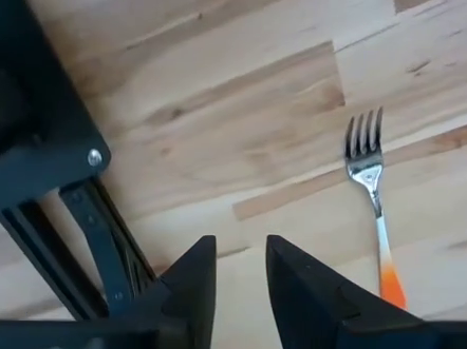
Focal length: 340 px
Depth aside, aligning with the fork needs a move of 0.095 metres right and 0.011 metres up.
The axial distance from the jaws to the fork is 0.144 metres.
